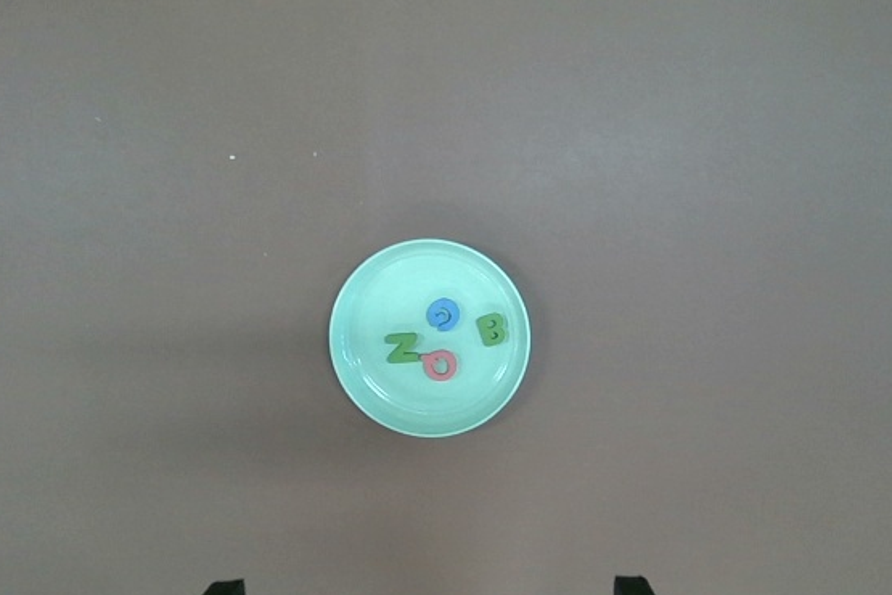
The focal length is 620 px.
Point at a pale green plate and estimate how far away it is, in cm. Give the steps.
Pixel: (429, 340)
Edge pixels: (330, 338), (529, 338)
Span in pixels = 529 - 330 = 199 px
Real span: about 19.8 cm
Distance = focal length * real span / span in pixels = 620 * 19.8 / 199 = 61.7 cm
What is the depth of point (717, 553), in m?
0.68
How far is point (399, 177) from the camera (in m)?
0.61
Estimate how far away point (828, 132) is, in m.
0.59
